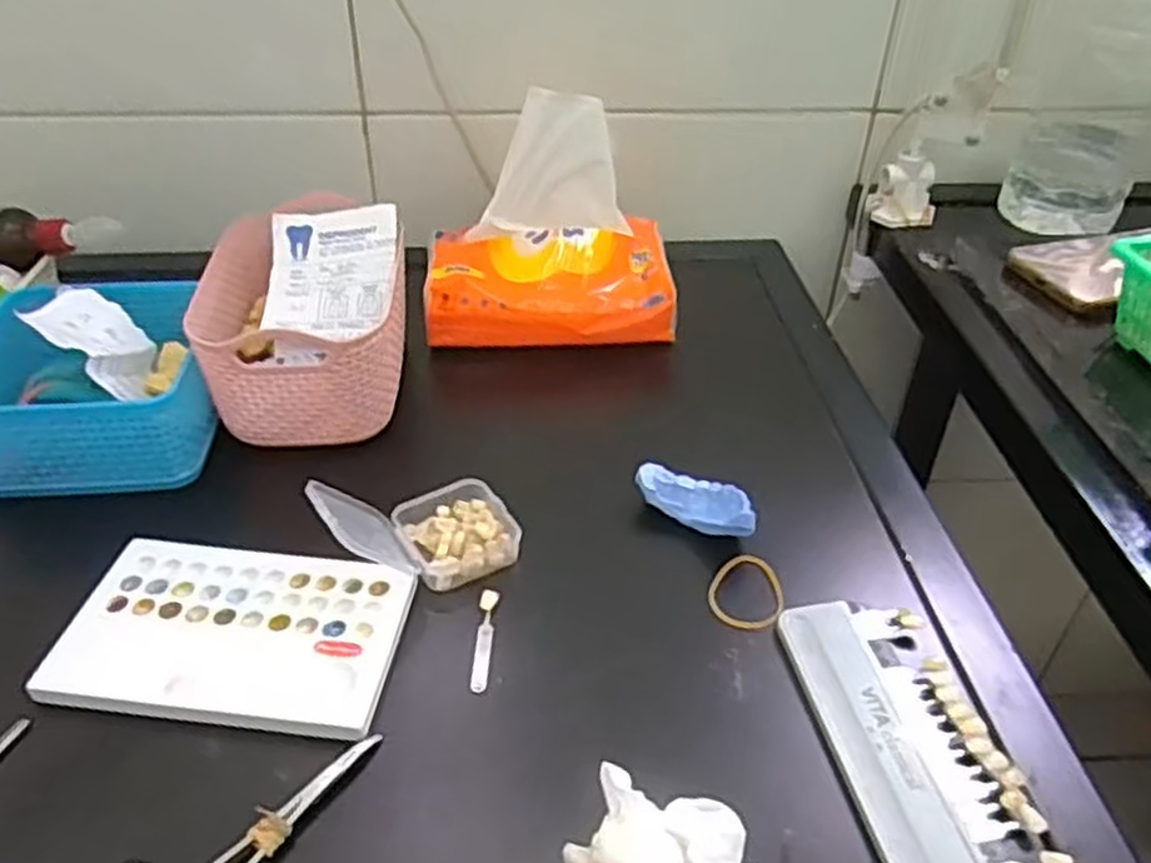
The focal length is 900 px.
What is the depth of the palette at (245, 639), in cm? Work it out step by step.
Opposite edges: (73, 617), (395, 656)
Actual span ≈ 15.5 cm
Span in pixels = √((395 - 73)² + (656 - 617)²) = 324 px
Distance = focal length × actual span / span in pixels = 900 × 15.5 / 324 = 43.1 cm
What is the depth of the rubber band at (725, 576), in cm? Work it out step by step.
Opposite edges: (707, 592), (783, 592)
Actual span ≈ 3.9 cm
Span in pixels = 783 - 707 = 76 px
Distance = focal length × actual span / span in pixels = 900 × 3.9 / 76 = 46.2 cm
